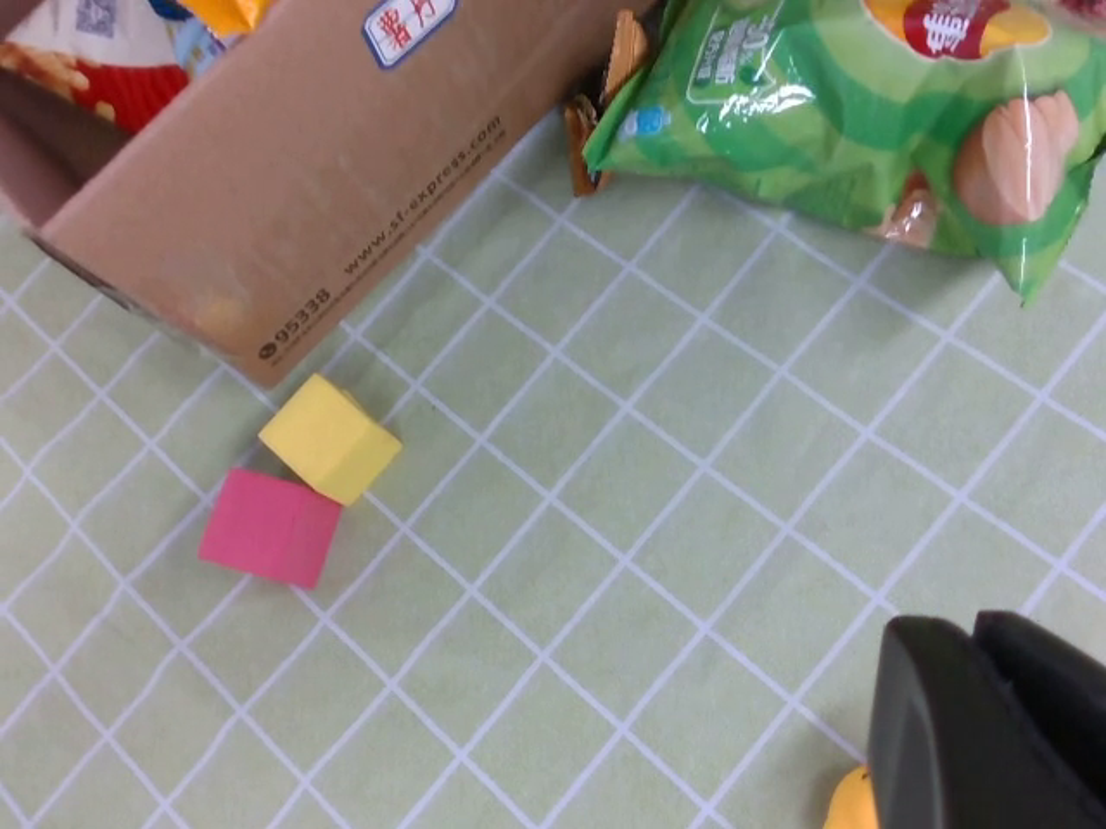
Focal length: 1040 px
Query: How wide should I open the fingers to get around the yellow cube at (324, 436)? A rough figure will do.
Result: 2 inches.
